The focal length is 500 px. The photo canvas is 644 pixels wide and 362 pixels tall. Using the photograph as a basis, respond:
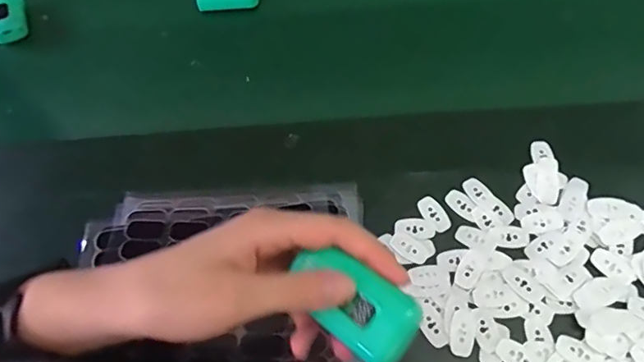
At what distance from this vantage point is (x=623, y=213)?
375 millimetres

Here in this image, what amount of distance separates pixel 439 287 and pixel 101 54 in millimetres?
434

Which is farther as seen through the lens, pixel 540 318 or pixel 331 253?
pixel 540 318

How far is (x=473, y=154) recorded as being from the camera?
16.32 inches

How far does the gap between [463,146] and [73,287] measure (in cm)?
30.7

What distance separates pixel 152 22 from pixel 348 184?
12.10 inches

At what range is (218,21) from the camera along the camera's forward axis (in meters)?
0.55

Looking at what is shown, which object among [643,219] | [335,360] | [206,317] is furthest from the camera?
[643,219]

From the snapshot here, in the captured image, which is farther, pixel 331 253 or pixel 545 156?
pixel 545 156

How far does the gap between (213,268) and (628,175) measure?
13.35 inches

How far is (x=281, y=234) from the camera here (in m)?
0.24

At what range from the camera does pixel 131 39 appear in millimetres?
547

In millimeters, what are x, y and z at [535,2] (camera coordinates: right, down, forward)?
(246, -206, 558)

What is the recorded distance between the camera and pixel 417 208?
39.5 cm

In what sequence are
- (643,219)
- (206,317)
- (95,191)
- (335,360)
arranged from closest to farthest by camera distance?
(206,317) → (335,360) → (643,219) → (95,191)

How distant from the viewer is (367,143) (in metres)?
0.43

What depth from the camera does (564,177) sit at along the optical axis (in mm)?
394

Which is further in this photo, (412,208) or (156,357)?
(412,208)

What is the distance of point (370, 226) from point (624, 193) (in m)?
0.20

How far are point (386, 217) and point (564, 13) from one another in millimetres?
345

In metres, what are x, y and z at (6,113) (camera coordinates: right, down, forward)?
(-0.330, -0.071, 0.529)

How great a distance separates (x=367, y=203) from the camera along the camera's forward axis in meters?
0.40

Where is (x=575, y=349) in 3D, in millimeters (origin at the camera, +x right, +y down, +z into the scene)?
(172, 114, 333)
